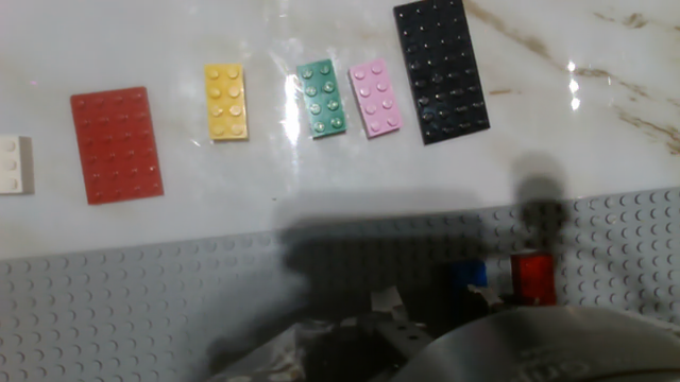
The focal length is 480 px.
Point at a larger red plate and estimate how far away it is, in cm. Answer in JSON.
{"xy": [117, 145], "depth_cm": 21.1}
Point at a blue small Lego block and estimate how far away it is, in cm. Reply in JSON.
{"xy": [468, 274], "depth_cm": 22.2}
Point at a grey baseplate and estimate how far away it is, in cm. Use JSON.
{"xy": [128, 309], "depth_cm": 21.6}
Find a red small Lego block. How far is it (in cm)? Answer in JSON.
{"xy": [531, 274], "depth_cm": 22.5}
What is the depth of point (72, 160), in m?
0.21
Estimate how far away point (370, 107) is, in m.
0.21
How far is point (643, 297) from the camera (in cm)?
24.1
